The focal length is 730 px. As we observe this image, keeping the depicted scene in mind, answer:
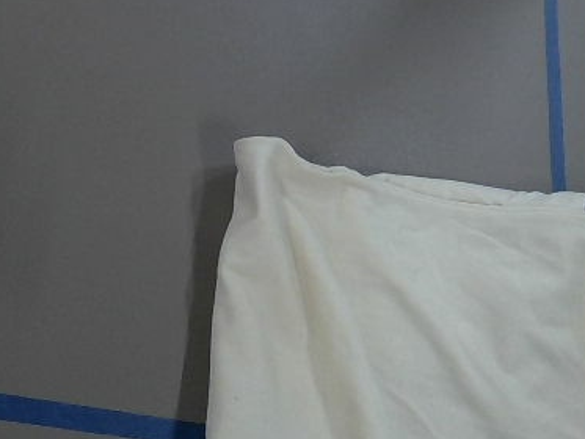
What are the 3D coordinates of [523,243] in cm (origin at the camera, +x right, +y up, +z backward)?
(12.5, -1.3, -40.8)

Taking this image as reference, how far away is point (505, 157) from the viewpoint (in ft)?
1.399

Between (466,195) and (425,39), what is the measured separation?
0.096 meters

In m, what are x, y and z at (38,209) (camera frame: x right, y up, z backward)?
(-0.111, 0.004, -0.312)

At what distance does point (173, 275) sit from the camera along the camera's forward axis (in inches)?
12.91

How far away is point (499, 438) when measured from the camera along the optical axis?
0.365m

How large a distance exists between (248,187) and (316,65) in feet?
0.302

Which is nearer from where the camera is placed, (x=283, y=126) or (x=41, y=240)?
(x=41, y=240)

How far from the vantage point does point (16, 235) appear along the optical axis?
304mm

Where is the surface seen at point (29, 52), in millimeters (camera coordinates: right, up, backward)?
(-123, 78, -331)

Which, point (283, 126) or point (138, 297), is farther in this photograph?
point (283, 126)

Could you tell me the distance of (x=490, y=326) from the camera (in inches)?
15.17

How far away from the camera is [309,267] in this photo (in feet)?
1.152

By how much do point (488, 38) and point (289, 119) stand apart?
0.494 feet

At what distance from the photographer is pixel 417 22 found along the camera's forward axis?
43.1cm

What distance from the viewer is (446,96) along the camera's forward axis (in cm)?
42.3

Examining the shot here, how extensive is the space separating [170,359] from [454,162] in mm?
194

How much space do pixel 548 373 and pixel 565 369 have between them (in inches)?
0.47

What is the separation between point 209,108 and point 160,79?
2.8 centimetres

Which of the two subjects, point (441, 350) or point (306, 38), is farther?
point (306, 38)

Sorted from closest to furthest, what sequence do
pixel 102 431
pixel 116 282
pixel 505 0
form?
1. pixel 102 431
2. pixel 116 282
3. pixel 505 0

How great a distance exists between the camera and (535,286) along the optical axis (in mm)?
404

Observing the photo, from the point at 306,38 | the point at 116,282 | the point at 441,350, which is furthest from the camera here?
the point at 306,38
